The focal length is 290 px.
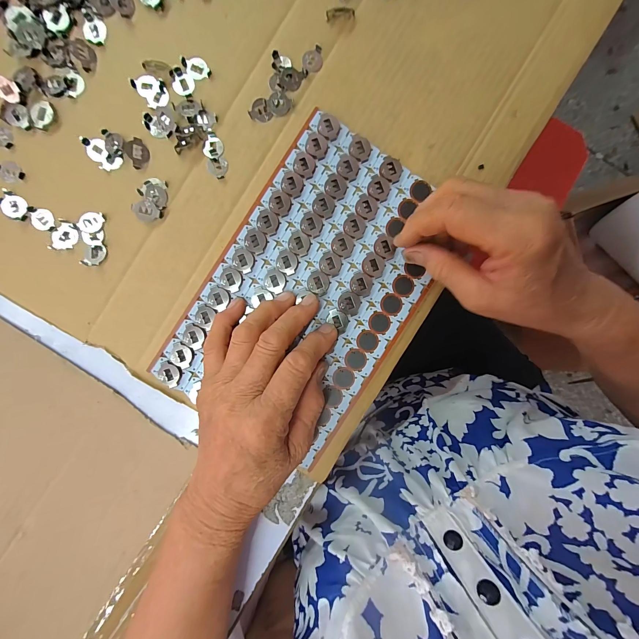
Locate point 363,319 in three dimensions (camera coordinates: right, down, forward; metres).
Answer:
(0.036, 0.000, 0.240)

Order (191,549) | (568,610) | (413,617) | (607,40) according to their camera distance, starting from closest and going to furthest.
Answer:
(568,610) → (413,617) → (191,549) → (607,40)

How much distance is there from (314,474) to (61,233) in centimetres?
28.2

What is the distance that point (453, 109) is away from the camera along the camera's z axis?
23.9cm

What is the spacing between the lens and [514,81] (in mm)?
239

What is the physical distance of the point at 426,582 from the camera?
0.172 m

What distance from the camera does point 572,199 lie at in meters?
1.085

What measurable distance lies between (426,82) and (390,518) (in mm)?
346

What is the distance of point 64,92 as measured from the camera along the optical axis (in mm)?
229

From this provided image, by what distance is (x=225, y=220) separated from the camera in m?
0.235

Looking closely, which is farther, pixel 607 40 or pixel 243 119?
pixel 607 40

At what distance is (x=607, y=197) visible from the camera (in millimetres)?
1048

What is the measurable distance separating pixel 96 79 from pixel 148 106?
0.047 m

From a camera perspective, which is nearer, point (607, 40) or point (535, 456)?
point (535, 456)

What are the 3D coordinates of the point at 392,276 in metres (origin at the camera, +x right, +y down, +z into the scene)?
(0.060, -0.036, 0.239)

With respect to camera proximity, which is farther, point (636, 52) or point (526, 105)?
point (636, 52)

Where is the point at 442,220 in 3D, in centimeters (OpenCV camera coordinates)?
(7.6, -6.1, 17.9)

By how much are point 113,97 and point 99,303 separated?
16.4 cm

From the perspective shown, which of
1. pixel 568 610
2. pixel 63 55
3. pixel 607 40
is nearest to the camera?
pixel 568 610

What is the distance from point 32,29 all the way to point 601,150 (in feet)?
5.029

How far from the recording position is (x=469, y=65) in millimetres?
238

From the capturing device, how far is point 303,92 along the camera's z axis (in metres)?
0.234

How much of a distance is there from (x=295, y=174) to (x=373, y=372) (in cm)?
17.2
